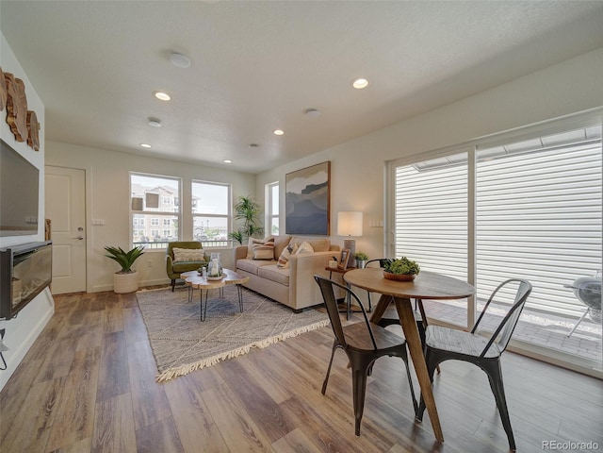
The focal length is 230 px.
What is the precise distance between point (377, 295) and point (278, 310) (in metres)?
1.44

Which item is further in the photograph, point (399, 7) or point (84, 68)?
point (84, 68)

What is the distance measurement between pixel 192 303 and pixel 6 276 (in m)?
2.17

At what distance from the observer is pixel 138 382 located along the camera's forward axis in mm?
1688

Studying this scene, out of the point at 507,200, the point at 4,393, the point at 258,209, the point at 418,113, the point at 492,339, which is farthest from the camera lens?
the point at 258,209

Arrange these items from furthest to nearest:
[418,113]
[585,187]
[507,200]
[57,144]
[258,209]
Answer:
[258,209]
[57,144]
[418,113]
[507,200]
[585,187]

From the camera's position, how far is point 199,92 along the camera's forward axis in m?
2.32

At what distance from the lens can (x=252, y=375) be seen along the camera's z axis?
5.88 feet

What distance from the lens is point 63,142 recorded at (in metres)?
3.76

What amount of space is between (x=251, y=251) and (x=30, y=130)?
3267 millimetres

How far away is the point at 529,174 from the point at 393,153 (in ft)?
4.44

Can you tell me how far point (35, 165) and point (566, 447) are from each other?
4.50m

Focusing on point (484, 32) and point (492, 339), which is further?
point (484, 32)

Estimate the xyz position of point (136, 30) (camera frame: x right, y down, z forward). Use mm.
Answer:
(-1129, -1335, 1604)

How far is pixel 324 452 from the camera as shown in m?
1.17

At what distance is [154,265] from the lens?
15.0 ft

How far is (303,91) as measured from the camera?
7.50 ft

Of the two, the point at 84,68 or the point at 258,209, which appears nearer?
the point at 84,68

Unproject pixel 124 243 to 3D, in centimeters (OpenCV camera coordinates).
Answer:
(-326, 30, 433)

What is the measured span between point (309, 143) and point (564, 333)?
3.55m

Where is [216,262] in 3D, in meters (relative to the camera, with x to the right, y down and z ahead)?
(-1.11, 0.47, 3.06)

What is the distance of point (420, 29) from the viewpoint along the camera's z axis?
61.8 inches

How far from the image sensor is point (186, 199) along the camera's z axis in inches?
195
